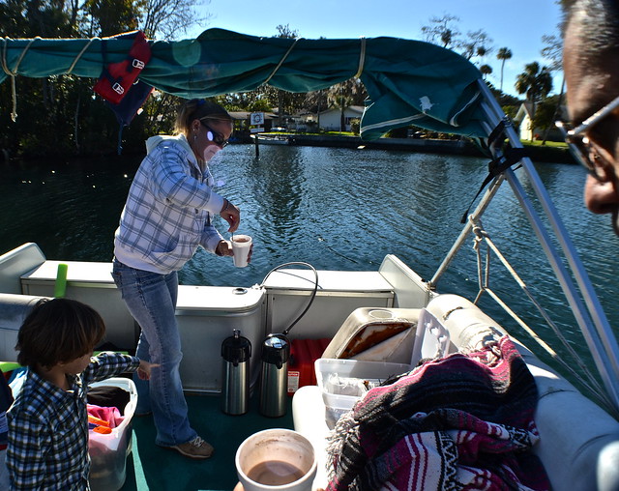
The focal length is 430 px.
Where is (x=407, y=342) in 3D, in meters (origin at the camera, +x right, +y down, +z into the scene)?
(0.61, 0.60, 2.69)

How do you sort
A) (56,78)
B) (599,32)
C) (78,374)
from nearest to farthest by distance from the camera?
(599,32) → (78,374) → (56,78)

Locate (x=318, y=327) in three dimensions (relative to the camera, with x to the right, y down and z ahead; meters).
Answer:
(0.07, 0.66, 3.52)

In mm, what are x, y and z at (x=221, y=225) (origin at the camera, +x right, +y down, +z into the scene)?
(-2811, -637, 13914)

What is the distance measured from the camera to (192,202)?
2080mm

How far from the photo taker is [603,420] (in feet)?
4.82

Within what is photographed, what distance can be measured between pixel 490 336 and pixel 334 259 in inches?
369

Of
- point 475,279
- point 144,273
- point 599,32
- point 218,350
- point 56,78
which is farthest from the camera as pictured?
point 56,78

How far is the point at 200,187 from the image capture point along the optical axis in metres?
2.08

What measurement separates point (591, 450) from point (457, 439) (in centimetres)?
41

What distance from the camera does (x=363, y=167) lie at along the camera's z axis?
27.0 meters

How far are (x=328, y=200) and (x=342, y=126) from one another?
44.5 metres

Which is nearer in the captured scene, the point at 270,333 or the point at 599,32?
the point at 599,32

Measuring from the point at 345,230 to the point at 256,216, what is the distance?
3360 millimetres

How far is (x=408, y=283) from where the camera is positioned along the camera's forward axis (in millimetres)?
3271

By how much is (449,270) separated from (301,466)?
9.35 meters

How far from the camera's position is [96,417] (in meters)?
2.34

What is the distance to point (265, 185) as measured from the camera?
68.5 ft

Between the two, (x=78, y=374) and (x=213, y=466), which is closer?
(x=78, y=374)

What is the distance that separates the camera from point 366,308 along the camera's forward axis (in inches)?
111

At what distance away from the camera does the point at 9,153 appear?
86.2 feet

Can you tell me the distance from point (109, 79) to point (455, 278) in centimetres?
891

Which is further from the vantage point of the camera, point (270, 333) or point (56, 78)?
point (56, 78)
